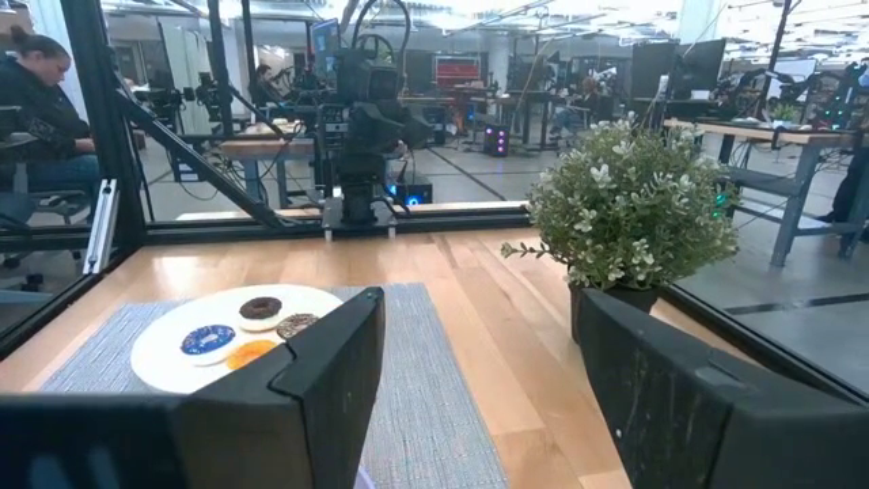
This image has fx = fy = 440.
Query: Which way is the chocolate donut at 261,307 from the fingertips, left or right, and how far in centimeters? A rough figure will do.
Result: Roughly 20 centimetres to the left for the chocolate donut at 261,307.
Query: How far is the white plate at 164,367 displaced sideways from the gripper fingers in centimeters? A rough figure will do.
Result: Looks like 25 centimetres to the left.
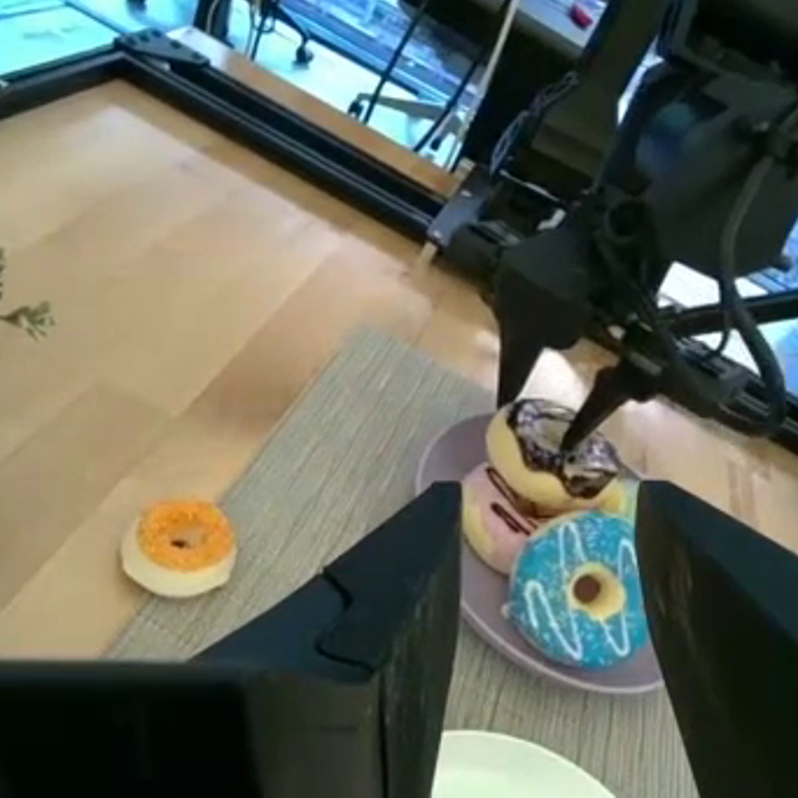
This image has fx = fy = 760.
Query: Which way is the orange mini donut from the fingertips, left or right, and how far in centimeters? A rough figure will do.
Result: Roughly 15 centimetres to the left for the orange mini donut.
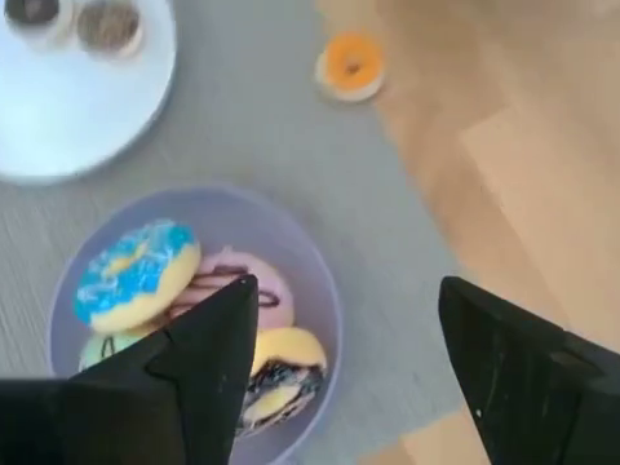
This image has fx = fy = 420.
Query: Which way is the purple plate at 233,218 from the fingertips, left or right, and how far in centimeters? A rough figure will do.
Result: Roughly 7 centimetres to the left for the purple plate at 233,218.
